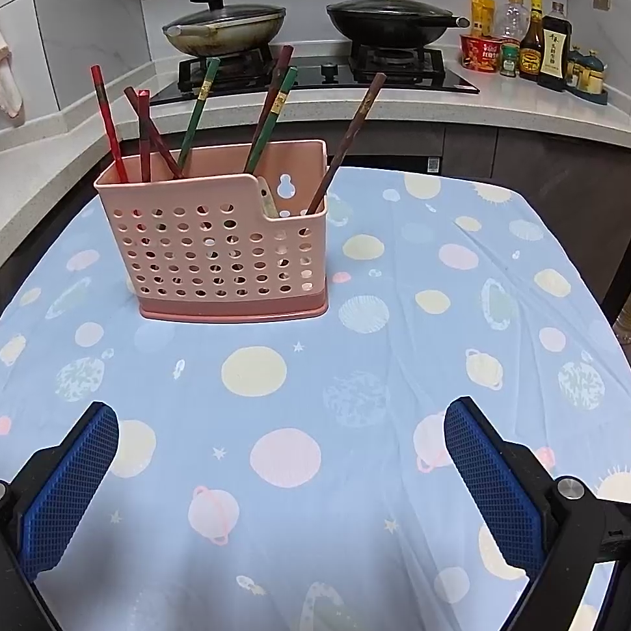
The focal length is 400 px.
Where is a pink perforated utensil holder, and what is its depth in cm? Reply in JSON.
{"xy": [202, 254], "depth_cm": 32.6}
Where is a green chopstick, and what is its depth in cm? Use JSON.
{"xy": [213, 63], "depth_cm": 29.1}
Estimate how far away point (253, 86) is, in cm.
81.8
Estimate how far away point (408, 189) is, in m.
0.514
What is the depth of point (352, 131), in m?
0.301
